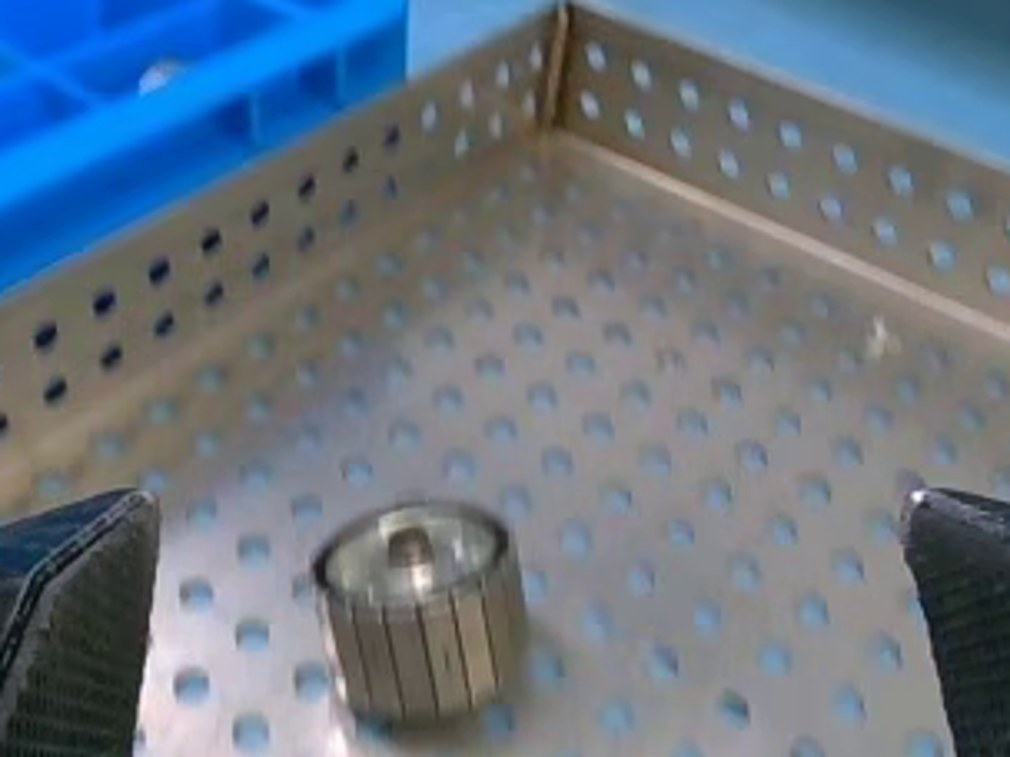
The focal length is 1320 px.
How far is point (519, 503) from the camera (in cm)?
26.0
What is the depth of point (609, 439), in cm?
27.6
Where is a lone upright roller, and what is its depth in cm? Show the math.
Pixel: (420, 605)
Edges: (398, 507), (455, 719)
Apparent span = sqrt((455 - 398)**2 + (719 - 507)**2) = 220 px
Real span ~ 3.8 cm
Depth = focal length * real span / apparent span = 1320 * 3.8 / 220 = 22.8 cm
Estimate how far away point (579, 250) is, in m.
0.323
